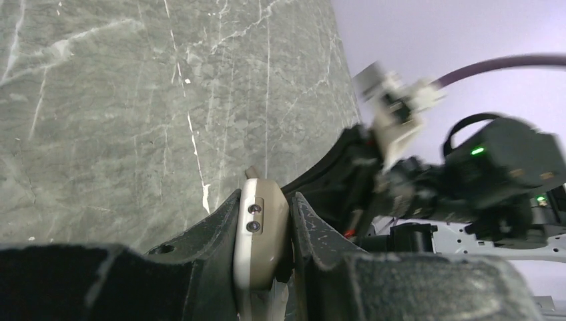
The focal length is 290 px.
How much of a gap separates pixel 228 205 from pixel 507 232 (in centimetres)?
27.7

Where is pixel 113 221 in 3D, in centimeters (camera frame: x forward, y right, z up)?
(23.2, -13.7, -4.8)

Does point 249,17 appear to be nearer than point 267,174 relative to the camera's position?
No

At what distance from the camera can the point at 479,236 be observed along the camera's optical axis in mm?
287

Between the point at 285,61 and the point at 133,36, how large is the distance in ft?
0.972

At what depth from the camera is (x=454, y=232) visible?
0.463 m

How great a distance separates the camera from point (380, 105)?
217 millimetres

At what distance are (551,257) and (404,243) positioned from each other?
0.636 feet

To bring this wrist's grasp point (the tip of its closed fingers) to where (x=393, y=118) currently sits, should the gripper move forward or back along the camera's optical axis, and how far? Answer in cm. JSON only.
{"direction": "forward", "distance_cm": 7.2}

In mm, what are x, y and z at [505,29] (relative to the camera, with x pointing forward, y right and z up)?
(652, 511, 303)

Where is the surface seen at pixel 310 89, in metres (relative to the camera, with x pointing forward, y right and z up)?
(0.588, 0.057, 0.149)

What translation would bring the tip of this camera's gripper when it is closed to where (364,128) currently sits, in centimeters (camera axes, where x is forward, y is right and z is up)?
(10.6, 7.9, 4.7)

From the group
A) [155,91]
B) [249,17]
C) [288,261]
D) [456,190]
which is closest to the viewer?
[288,261]

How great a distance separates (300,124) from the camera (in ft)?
1.704

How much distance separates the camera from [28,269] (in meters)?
0.033

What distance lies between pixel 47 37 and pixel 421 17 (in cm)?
80.8

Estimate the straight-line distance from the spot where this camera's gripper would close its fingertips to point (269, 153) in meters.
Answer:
0.277

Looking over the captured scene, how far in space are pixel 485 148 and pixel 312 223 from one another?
0.594ft

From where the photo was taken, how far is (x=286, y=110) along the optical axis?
49.3cm

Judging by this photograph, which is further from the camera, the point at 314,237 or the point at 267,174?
the point at 267,174

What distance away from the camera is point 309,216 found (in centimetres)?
10.8

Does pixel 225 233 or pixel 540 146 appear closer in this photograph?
pixel 225 233

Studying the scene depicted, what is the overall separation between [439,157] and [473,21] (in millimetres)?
335

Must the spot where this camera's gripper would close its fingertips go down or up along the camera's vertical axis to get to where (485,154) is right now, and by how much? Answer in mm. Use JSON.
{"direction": "up", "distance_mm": 24}

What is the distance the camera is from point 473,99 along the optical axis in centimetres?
69.3

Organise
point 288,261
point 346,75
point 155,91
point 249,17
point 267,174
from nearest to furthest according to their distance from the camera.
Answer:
point 288,261 → point 155,91 → point 267,174 → point 249,17 → point 346,75

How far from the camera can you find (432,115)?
0.745 meters
